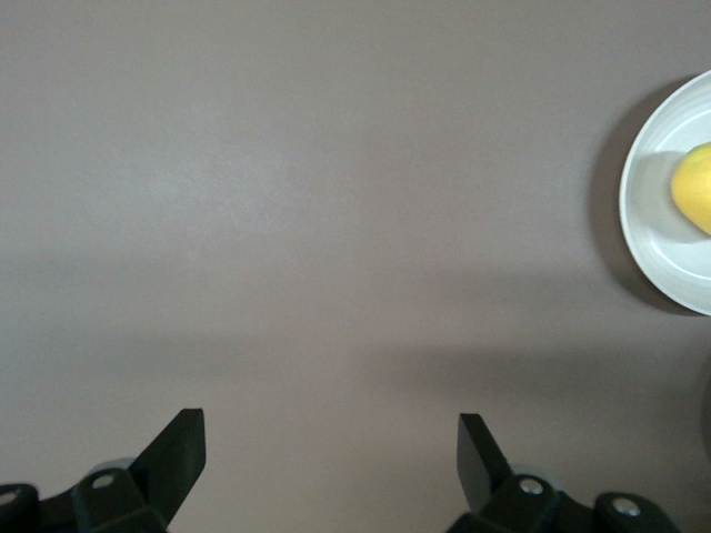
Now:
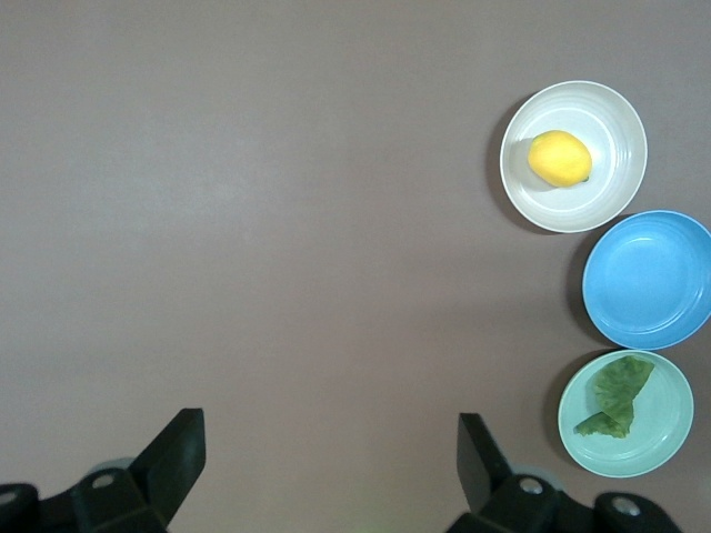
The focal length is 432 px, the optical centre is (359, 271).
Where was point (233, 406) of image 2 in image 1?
hidden
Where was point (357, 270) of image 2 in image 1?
[357, 332]
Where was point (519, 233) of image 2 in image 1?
[631, 307]
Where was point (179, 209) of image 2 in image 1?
[92, 201]
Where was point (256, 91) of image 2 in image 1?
[231, 29]
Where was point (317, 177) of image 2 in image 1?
[311, 176]
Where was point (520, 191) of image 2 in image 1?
[645, 238]
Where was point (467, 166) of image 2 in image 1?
[558, 186]
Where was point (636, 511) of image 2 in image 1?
on the gripper
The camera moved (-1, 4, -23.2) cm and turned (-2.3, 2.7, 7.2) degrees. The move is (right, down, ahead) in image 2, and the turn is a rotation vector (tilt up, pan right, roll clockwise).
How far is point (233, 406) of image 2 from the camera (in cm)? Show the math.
Same point in image 1: hidden, so can't triangulate
Depth by eye ≈ 63.5 cm
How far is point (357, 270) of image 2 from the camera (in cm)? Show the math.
Same point in image 1: (357, 332)
Lens distortion: small
Corrected for the turn = (357, 332) rotated by (2.3, -2.7, -7.2) degrees = (343, 316)
Disparity in y = 316 - 270 = 46 px
Pixels from centre = 316 - 271 = 45 px
Depth = (focal length * move down - pixels from centre * move ahead) / disparity = (432 * 4 - 45 * (-23.2)) / 46 = (1728 - (-1044)) / 46 = 2772 / 46 = 60.3 cm
